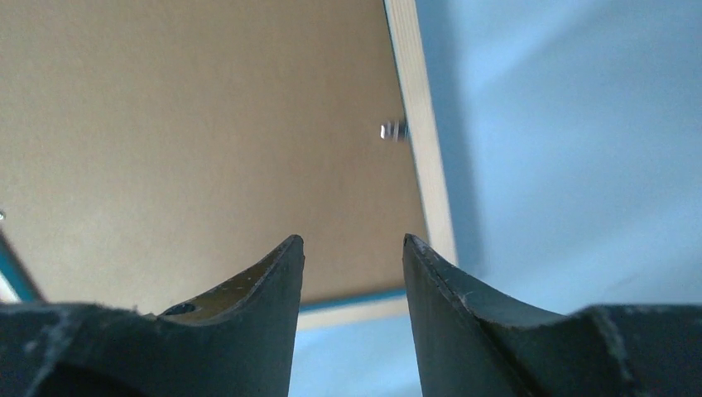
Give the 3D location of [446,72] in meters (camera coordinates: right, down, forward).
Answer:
(0.054, -0.075, 0.207)

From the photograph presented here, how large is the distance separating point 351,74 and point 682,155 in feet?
0.687

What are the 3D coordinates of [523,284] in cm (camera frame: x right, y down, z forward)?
(12.3, 6.2, 25.7)

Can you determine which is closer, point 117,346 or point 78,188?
point 117,346

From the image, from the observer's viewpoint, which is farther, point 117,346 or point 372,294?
point 372,294

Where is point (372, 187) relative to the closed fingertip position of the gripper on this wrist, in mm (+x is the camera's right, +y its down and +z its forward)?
(12, -25, 80)

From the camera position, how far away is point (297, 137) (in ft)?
0.720

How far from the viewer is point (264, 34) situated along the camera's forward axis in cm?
20.0

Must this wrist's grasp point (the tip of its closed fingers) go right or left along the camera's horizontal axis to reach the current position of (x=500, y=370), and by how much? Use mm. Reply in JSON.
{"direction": "right", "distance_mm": 24}

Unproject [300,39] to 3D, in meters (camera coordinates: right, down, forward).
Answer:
(-0.030, -0.091, 0.201)

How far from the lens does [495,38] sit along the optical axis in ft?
0.651

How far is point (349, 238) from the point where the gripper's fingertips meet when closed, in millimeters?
95

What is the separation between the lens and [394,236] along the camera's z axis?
0.242 m

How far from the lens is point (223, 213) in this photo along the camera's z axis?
9.50 inches

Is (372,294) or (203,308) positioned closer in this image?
(203,308)

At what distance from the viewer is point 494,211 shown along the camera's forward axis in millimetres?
238

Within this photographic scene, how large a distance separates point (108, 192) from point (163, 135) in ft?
0.204

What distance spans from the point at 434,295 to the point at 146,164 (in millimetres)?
216

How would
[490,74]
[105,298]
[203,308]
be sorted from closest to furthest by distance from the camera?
[203,308] → [490,74] → [105,298]

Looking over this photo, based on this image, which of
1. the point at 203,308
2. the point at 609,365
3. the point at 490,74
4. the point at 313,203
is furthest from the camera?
the point at 313,203

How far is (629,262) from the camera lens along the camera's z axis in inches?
9.66

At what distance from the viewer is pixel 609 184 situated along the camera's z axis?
226mm

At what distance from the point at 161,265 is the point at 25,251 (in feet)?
0.351

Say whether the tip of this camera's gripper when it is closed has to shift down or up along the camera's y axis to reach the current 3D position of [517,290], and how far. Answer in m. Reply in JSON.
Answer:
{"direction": "down", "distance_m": 0.049}

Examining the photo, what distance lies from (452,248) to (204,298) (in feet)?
0.614

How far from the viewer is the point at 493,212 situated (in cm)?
23.9

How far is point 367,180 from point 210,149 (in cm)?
10.2
